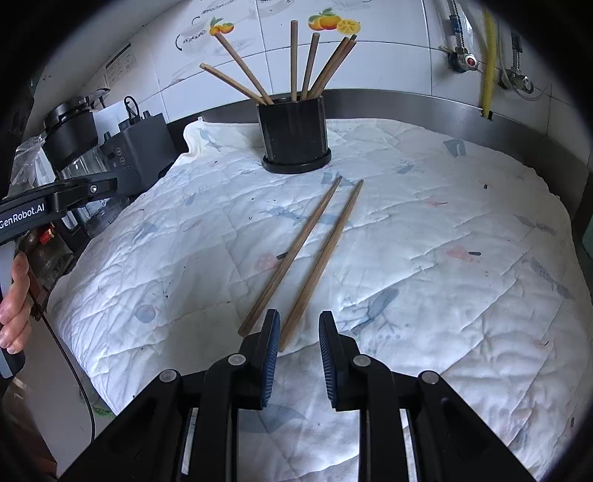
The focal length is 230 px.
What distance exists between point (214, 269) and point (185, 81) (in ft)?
1.75

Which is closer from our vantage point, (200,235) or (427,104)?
(200,235)

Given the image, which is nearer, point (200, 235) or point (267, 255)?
point (267, 255)

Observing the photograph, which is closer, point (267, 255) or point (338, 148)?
point (267, 255)

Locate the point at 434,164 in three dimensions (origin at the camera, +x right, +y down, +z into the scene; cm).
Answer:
(22.4, -14.9, 30.0)

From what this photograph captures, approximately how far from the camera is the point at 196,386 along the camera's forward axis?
6.6 centimetres

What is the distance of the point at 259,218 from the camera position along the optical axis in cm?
24.5

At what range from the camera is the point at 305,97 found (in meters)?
0.26

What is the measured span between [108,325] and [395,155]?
465 millimetres

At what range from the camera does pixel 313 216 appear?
23.3 cm

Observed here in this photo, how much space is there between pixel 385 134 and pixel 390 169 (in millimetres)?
114

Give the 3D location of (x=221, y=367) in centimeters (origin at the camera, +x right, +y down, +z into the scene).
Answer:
(-2.7, 3.9, 7.0)

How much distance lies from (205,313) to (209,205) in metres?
0.17

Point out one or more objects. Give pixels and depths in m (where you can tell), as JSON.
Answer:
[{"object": "dark appliance", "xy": [145, 148], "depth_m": 0.373}, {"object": "black ribbed holder", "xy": [295, 134], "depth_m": 0.285}, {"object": "white quilted cloth", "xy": [445, 230], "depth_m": 0.194}, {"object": "blender jar", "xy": [70, 145]}]

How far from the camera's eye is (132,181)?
1.274ft

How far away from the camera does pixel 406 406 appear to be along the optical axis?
2.39 inches

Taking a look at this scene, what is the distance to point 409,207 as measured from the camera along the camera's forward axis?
0.23 m

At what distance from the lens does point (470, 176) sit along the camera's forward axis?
268 millimetres
